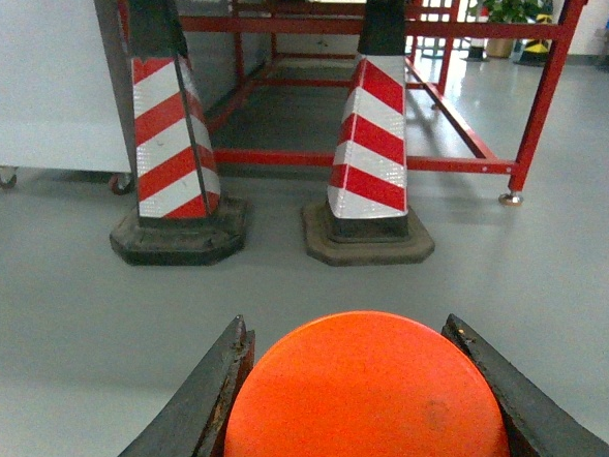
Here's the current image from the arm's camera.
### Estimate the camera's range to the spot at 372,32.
98.1 cm

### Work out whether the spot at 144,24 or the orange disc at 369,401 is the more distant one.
The spot at 144,24

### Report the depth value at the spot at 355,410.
6.5 cm

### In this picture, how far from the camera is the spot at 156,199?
111.5 cm

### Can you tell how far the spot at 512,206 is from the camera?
146.2 cm

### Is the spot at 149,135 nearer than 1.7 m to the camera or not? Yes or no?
Yes

